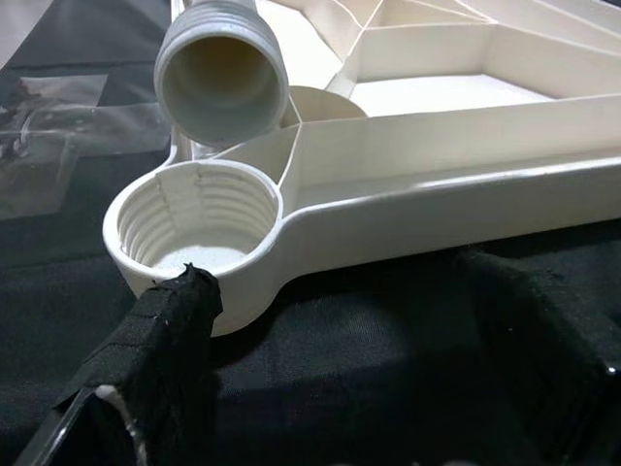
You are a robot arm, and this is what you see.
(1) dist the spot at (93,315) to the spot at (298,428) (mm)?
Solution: 88 mm
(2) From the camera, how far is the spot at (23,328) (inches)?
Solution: 5.6 in
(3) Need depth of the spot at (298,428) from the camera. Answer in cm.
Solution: 13.1 cm
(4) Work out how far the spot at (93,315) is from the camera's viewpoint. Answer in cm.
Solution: 15.0 cm
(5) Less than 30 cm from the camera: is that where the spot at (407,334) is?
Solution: yes
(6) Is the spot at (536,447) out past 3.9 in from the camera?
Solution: no
